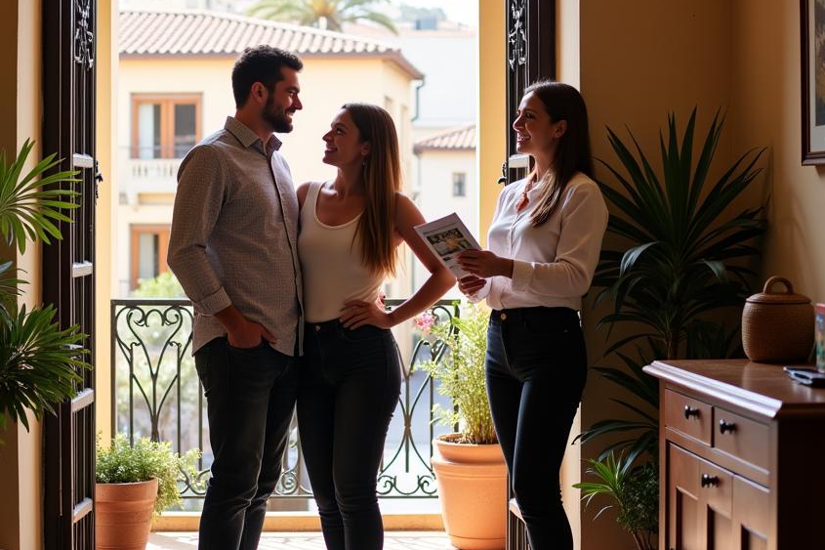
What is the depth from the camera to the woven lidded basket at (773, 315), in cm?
306.4
